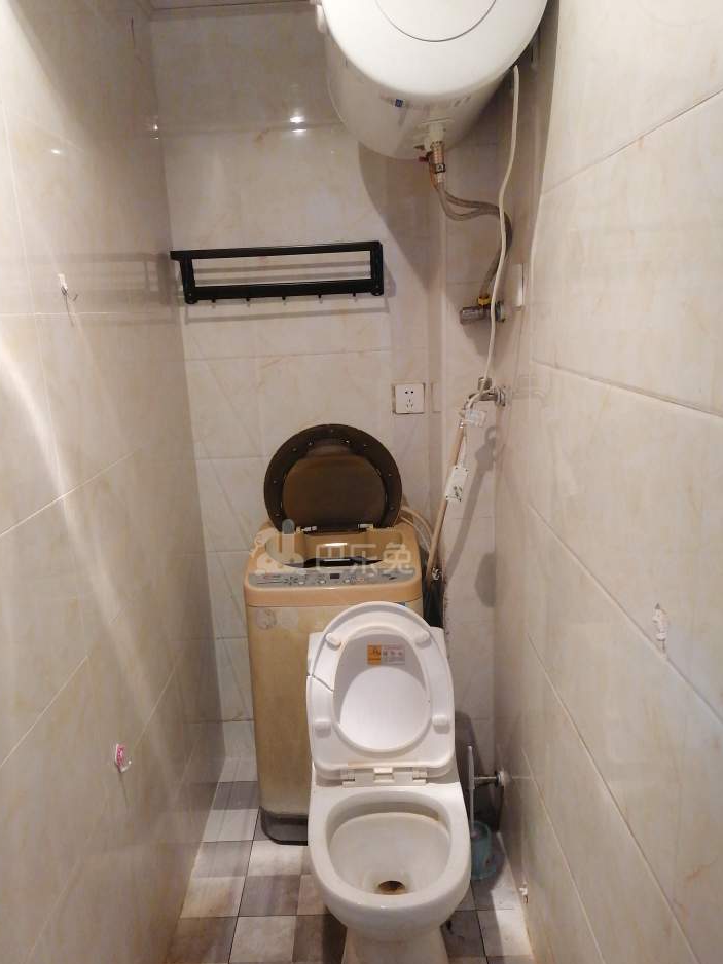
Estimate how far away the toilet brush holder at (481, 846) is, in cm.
217.8
